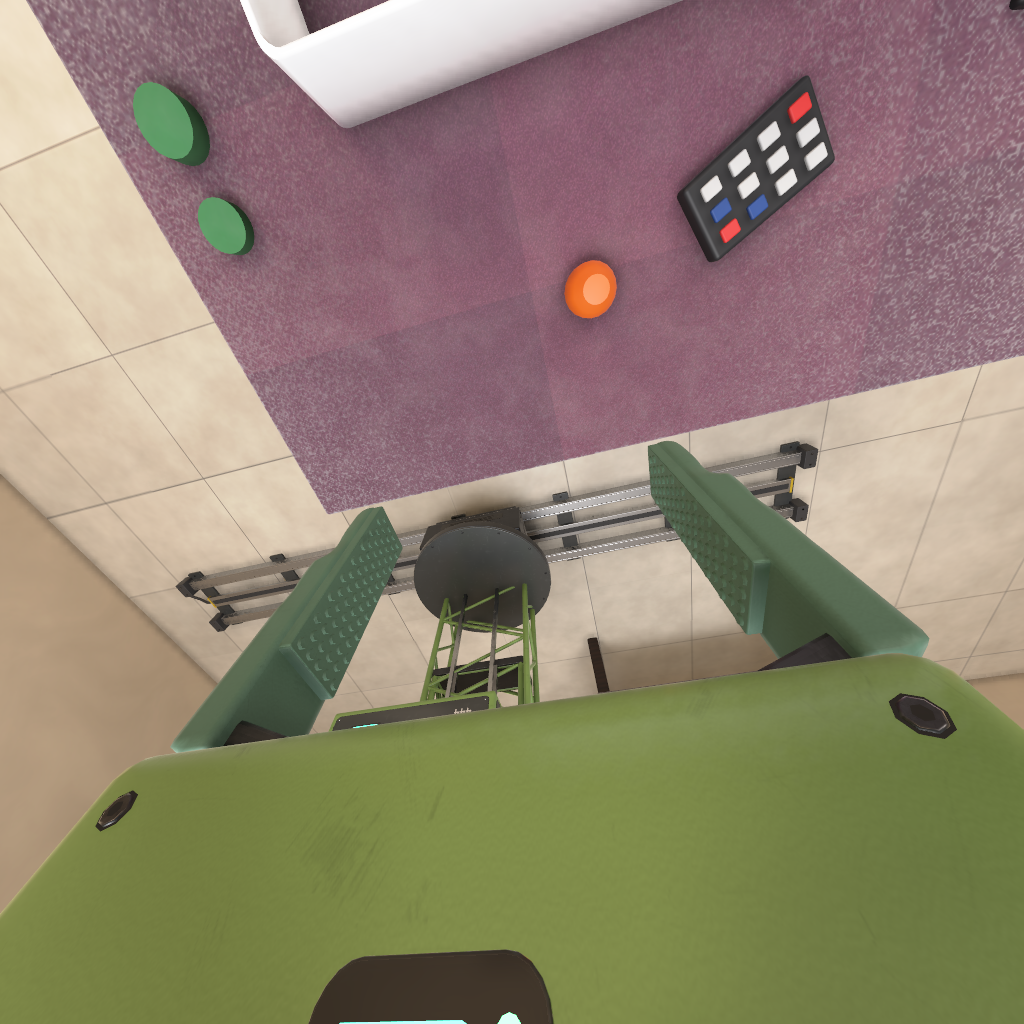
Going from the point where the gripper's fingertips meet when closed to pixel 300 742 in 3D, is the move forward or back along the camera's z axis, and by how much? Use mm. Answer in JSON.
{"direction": "back", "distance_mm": 96}

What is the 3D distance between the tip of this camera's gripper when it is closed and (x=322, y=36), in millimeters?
366

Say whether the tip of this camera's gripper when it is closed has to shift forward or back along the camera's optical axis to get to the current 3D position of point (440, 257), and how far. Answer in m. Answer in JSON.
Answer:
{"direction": "forward", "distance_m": 0.267}

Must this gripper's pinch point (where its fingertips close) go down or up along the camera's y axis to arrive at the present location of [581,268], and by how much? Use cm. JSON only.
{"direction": "up", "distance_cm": 25.8}

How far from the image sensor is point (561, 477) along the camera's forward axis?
1.38 meters

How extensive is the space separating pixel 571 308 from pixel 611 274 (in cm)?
5.2

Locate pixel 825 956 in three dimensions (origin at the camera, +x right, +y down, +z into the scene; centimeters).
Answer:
(2.2, 3.1, 2.5)

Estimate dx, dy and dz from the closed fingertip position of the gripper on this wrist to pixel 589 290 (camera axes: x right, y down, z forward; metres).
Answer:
(0.080, -0.229, 0.238)

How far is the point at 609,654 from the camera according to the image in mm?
1871

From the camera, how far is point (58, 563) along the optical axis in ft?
4.94

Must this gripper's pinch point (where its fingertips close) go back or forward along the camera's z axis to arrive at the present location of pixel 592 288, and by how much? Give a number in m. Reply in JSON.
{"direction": "forward", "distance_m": 0.237}

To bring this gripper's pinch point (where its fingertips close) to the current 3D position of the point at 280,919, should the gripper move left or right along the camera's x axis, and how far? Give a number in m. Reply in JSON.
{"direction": "left", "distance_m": 0.023}

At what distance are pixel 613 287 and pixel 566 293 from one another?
5.2 centimetres

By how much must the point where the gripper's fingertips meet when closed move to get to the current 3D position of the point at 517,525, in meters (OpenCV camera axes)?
(0.018, 0.050, 1.098)

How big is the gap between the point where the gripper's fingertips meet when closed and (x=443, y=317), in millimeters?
387

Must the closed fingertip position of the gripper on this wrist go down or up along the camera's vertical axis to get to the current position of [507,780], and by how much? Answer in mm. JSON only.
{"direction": "down", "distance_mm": 33}

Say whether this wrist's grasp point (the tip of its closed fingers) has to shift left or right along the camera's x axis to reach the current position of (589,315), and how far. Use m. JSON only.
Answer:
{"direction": "right", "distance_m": 0.087}

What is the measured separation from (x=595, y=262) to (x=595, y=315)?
5.1cm

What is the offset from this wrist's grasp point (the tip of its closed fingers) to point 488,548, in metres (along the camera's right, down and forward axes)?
(-0.080, 0.127, 1.083)

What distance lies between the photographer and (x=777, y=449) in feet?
4.31
